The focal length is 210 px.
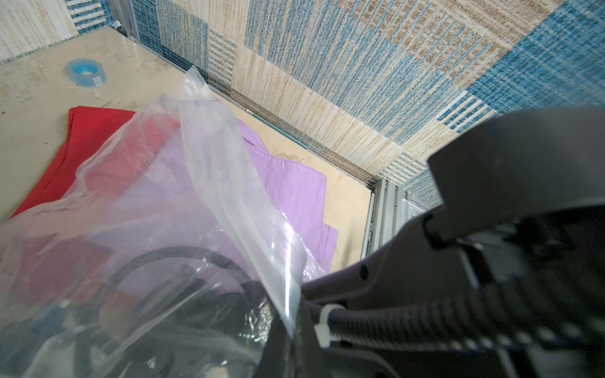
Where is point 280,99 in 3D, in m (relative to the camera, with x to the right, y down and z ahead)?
(-0.029, -0.187, 0.500)

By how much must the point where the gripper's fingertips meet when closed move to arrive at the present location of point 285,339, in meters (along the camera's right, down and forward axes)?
(-0.003, -0.003, -0.026)

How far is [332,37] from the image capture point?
0.370m

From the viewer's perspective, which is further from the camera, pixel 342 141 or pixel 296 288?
pixel 342 141

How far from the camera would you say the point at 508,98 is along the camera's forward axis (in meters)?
0.333

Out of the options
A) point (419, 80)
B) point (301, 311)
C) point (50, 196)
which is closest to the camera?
point (301, 311)

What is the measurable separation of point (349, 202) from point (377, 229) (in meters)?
0.083

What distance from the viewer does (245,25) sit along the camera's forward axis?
0.419 metres

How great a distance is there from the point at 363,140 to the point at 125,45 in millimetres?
565

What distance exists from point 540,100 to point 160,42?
0.768 m

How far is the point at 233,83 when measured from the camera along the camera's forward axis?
1.716 ft

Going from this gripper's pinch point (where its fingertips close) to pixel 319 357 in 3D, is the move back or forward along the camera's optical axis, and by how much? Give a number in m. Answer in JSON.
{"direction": "back", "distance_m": 0.033}

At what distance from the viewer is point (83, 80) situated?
0.381m

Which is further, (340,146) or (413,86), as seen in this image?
(340,146)

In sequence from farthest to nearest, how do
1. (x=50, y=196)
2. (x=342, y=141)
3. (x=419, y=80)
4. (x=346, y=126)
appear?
(x=342, y=141), (x=346, y=126), (x=419, y=80), (x=50, y=196)

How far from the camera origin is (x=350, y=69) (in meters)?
0.394

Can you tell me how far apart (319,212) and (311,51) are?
0.287 meters

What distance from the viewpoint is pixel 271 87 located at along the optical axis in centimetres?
49.0

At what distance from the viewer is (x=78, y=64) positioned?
386 mm

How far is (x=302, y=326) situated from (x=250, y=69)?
1.667 feet

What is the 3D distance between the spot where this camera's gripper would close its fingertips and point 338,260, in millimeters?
325

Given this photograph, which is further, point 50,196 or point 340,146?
point 340,146

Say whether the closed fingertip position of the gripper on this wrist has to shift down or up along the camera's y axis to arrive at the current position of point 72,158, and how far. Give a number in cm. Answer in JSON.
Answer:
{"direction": "up", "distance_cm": 8.3}

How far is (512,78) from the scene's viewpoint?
315mm

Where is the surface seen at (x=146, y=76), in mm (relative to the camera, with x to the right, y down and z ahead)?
(-307, -212, 446)

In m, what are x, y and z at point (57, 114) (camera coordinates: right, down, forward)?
(-0.389, -0.108, 0.349)

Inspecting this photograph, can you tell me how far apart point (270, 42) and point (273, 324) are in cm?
46.6
